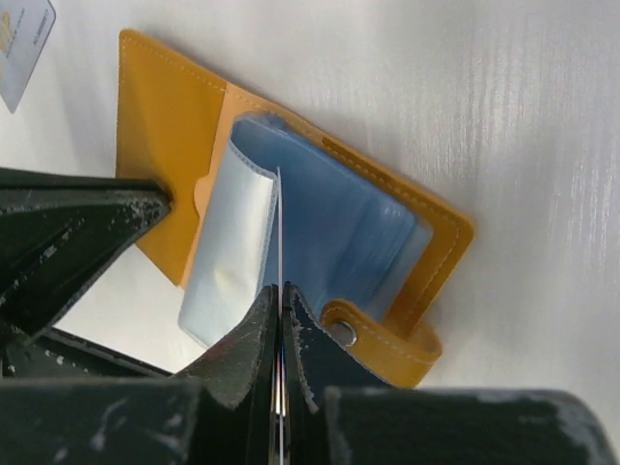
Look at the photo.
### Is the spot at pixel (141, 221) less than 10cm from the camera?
No

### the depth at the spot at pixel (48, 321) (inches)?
About 7.2in from the camera.

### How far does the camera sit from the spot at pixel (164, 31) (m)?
0.182m or so.

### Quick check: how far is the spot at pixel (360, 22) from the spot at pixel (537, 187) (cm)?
It's about 7.1cm.

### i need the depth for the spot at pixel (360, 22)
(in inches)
I'd say 5.4in.

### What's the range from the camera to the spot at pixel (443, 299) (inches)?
Around 5.8in.

